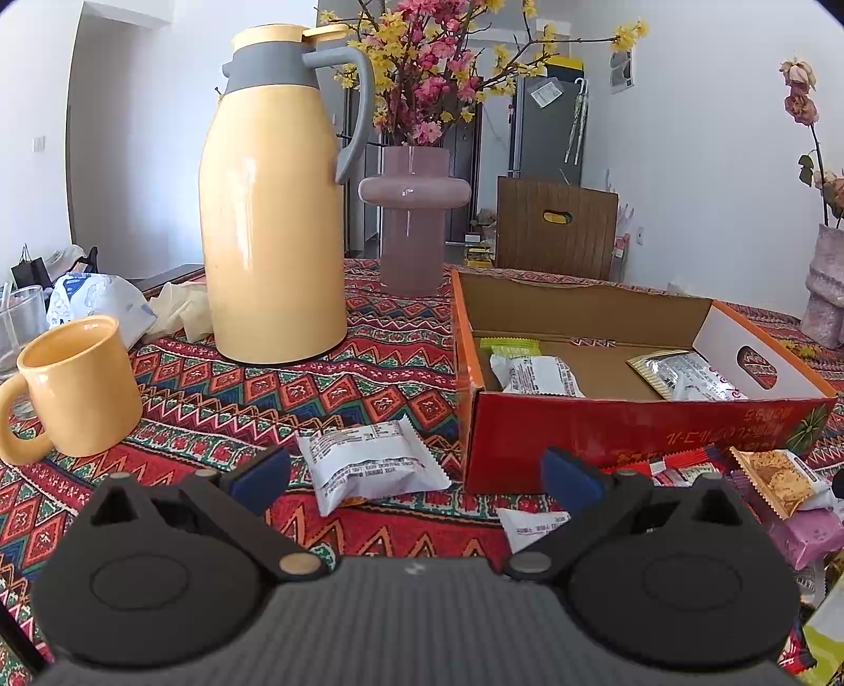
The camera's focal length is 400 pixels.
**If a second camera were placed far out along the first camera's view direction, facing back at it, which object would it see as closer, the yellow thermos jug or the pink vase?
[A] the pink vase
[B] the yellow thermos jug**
[A] the pink vase

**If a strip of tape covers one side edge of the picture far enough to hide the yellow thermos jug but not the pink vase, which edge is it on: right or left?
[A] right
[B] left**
[B] left

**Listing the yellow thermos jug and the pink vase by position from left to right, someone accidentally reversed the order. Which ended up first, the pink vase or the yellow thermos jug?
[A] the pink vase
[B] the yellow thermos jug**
[A] the pink vase

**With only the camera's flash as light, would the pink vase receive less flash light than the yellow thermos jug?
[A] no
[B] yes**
[B] yes

